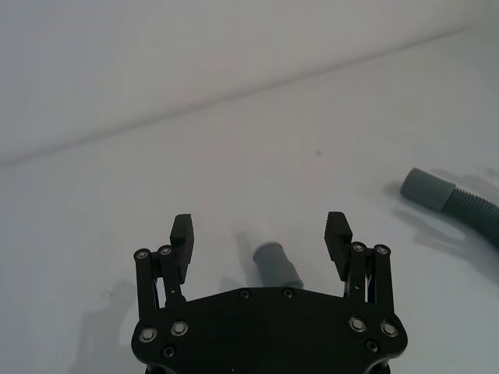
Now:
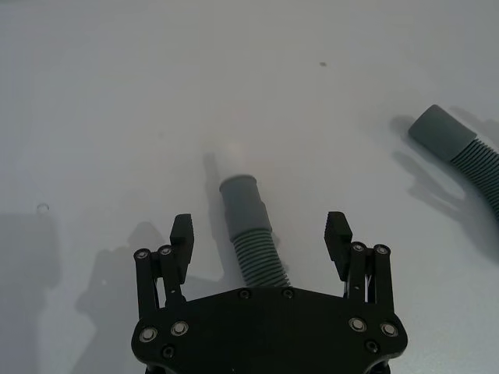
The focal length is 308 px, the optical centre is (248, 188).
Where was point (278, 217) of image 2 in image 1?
[306, 274]
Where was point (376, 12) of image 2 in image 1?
[352, 114]
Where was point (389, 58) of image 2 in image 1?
[370, 143]
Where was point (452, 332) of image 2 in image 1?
out of view
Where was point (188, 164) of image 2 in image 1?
[224, 243]
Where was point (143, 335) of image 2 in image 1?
on the gripper
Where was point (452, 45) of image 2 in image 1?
[417, 126]
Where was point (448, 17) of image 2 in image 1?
[408, 108]
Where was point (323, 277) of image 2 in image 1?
hidden
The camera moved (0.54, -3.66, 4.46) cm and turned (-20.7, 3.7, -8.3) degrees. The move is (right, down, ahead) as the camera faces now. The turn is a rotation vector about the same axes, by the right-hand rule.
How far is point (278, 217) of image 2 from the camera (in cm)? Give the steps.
Match in image 1: (306, 274)
Lens distortion: small
Corrected for the turn = (306, 274) rotated by (20.7, -3.7, 8.3) degrees = (279, 166)
Parallax in y = 166 - 217 = -51 px
Pixels from centre = 166 - 188 = -22 px
Depth = (focal length · move down - pixels from centre · move ahead) / parallax = (308 · (-3.66) - (-22) · 4.46) / (-51) = (-1127.28 - (-98.12)) / (-51) = -1029.16 / (-51) = 20.2 cm
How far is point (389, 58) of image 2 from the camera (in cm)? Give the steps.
Match in image 1: (370, 143)
Lens distortion: small
Corrected for the turn = (370, 143) rotated by (20.7, -3.7, 8.3) degrees = (374, 40)
Parallax in y = 40 - 58 = -18 px
Pixels from centre = 40 - 188 = -148 px
Depth = (focal length · move down - pixels from centre · move ahead) / parallax = (308 · (-3.66) - (-148) · 4.46) / (-18) = (-1127.28 - (-660.08)) / (-18) = -467.2 / (-18) = 26.0 cm
